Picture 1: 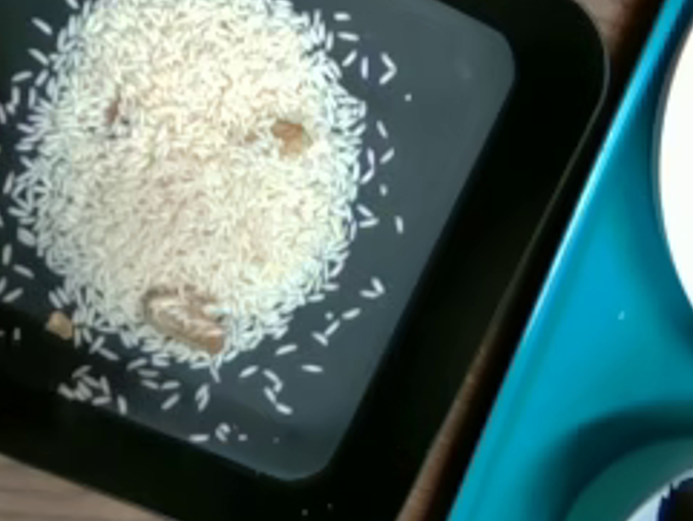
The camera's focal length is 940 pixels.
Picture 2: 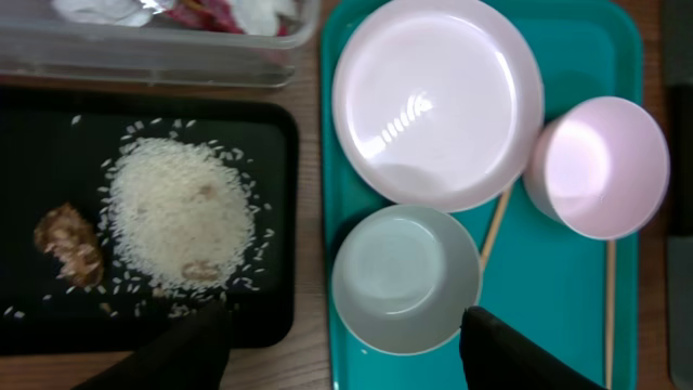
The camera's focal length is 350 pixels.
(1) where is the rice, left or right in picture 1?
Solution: Left.
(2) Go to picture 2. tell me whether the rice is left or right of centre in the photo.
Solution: Left.
